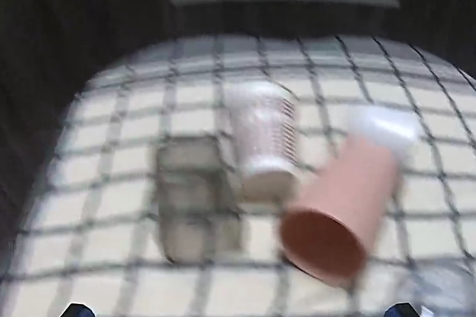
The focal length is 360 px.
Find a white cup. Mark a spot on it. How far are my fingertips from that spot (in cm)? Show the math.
Where the fingertips would meet: pixel (239, 301), depth ≈ 13.1 cm
White cup: pixel (261, 108), depth ≈ 31.5 cm
Forward = object depth - fingertip depth = 31.5 - 13.1 = 18.4 cm
Right of the fingertips ≈ 1.9 cm
Down from the fingertips ≈ -12.2 cm
Straight-line distance = √(forward² + right² + down²) = √(18.4² + 1.9² + (-12.2)²) = 22.2 cm
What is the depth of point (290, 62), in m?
0.468
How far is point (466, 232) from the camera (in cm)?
29.4
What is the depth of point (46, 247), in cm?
30.9
